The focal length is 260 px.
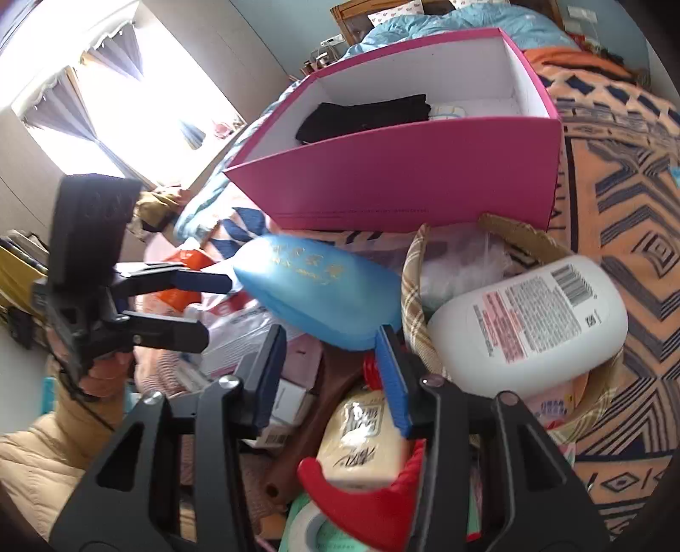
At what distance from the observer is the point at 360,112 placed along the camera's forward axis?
32.8cm

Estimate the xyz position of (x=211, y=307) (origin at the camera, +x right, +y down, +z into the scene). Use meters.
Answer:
(-0.104, 0.037, 0.213)

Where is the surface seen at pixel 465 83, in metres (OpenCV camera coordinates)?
(0.181, -0.243, 0.251)

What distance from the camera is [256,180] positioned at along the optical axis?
23.7 centimetres

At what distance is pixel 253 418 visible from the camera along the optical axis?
0.066 meters

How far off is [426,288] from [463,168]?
0.254ft

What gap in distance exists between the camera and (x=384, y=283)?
14.1 centimetres

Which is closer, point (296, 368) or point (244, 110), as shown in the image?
point (296, 368)

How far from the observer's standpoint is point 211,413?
6.0 cm

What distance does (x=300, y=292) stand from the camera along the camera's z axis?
0.475 ft

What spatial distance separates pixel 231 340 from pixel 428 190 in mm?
173

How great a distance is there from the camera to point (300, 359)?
0.609 feet

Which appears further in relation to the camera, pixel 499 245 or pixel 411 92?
pixel 411 92

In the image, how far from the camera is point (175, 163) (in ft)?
6.540

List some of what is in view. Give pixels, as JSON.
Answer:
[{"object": "light blue duvet", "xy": [467, 21]}]

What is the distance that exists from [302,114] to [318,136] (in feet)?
0.166

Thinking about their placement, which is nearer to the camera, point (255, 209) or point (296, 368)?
point (296, 368)

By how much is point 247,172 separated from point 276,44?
9.401 ft
